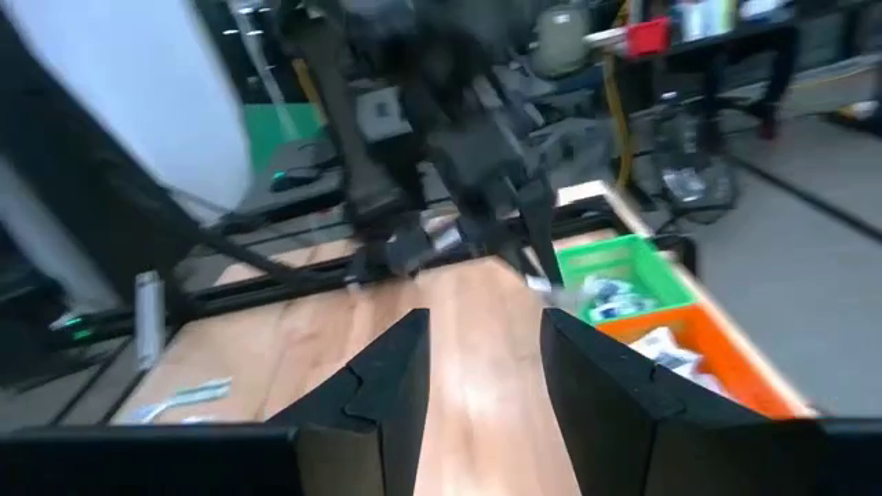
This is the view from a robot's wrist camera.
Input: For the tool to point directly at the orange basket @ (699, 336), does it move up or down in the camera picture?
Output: down
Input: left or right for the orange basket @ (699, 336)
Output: right
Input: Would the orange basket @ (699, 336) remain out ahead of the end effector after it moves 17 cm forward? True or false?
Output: true
